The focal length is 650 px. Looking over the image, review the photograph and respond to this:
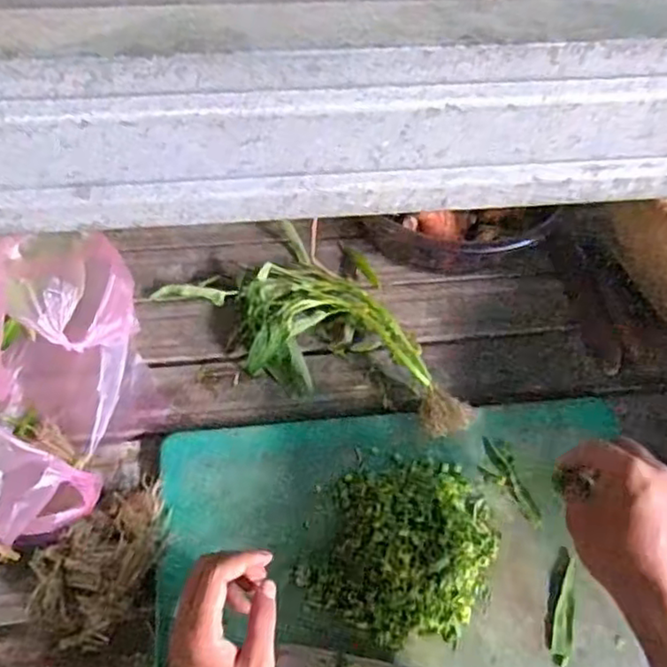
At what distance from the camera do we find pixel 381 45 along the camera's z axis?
196 millimetres

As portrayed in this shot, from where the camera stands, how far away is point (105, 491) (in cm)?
57.4

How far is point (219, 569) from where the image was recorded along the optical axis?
455mm

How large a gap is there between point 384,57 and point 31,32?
10.7cm

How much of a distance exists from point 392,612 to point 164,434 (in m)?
0.260

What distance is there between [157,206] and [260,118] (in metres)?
0.053

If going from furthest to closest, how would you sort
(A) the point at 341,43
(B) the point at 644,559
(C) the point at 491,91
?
1. (B) the point at 644,559
2. (C) the point at 491,91
3. (A) the point at 341,43

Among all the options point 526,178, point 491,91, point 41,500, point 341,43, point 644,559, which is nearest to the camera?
point 341,43

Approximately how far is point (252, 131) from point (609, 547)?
39.1 centimetres

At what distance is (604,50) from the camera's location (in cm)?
20.7

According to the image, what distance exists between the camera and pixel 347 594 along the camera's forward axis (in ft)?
1.745

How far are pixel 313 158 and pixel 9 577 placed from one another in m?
0.490

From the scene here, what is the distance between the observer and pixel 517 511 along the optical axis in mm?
587

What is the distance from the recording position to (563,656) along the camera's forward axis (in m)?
0.528

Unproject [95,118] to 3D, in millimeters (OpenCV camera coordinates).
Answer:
(-75, -68, 201)

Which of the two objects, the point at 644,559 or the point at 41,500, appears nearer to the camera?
the point at 644,559

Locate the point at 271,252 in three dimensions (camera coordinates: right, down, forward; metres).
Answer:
(-0.075, -0.097, 0.770)

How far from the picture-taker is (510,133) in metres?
0.229

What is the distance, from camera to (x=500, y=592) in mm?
552

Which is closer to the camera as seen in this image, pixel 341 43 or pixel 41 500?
pixel 341 43

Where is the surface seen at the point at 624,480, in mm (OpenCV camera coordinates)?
(203, 103, 457)

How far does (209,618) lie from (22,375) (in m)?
0.317

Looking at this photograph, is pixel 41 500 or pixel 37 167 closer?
pixel 37 167
